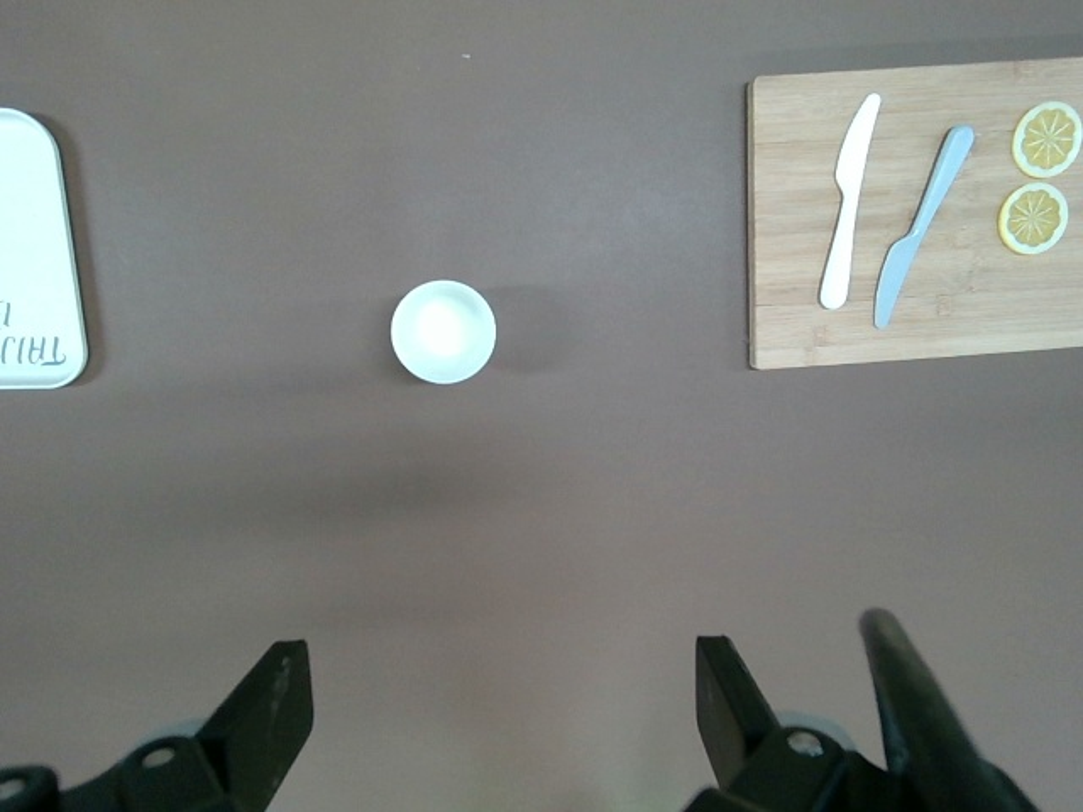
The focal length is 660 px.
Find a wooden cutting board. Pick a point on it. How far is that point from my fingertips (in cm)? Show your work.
Where the fingertips would meet: pixel (502, 647), depth ~ 16.4 cm
Wooden cutting board: pixel (975, 296), depth ~ 56.6 cm
Forward = object depth - fingertip depth = 56.6 - 16.4 = 40.2 cm
Right of the fingertips ~ 38.6 cm
Down from the fingertips ~ -15.7 cm
Total distance = sqrt(forward**2 + right**2 + down**2) = sqrt(40.2**2 + 38.6**2 + (-15.7)**2) = 57.9 cm
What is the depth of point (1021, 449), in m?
0.605
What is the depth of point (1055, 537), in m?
0.624
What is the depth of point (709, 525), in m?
0.606
